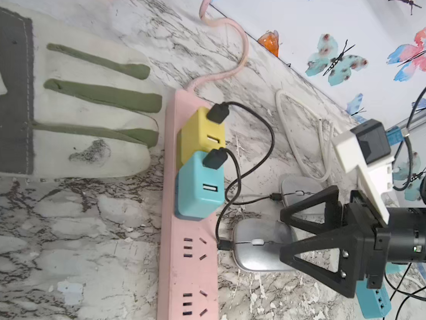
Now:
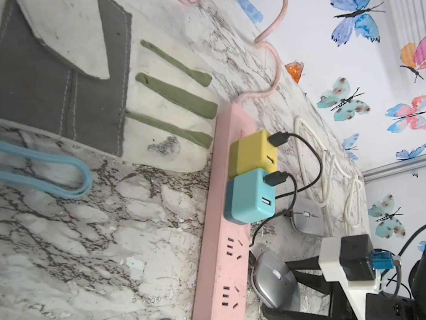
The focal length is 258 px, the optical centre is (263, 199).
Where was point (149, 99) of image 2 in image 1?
[65, 105]
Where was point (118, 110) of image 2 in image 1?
[23, 124]
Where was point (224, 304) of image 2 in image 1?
[186, 313]
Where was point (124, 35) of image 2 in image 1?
[23, 42]
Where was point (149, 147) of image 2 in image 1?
[70, 157]
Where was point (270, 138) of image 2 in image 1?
[209, 114]
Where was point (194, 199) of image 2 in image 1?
[145, 203]
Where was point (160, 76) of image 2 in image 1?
[77, 78]
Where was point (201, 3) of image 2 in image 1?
out of view
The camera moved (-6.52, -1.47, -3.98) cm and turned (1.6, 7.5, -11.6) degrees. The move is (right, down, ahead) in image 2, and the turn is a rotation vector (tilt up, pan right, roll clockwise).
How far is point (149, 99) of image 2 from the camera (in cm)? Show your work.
Same point in image 1: (65, 105)
Lens distortion: small, but non-square pixels can throw off triangulation
Depth by eye ≈ 22.3 cm
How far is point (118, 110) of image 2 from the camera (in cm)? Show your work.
Same point in image 1: (23, 124)
Lens distortion: small, but non-square pixels can throw off triangulation
Depth by eye ≈ 20.0 cm
